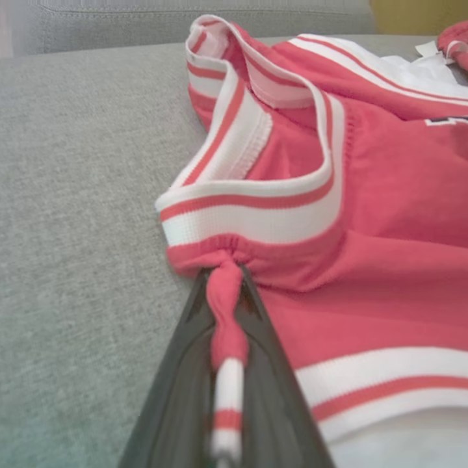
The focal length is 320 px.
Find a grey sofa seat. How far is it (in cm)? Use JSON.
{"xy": [56, 25], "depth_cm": 35.3}
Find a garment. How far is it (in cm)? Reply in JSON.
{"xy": [418, 202], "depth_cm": 10.7}
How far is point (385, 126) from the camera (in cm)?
12.4
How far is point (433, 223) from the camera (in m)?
0.11
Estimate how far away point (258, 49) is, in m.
0.16
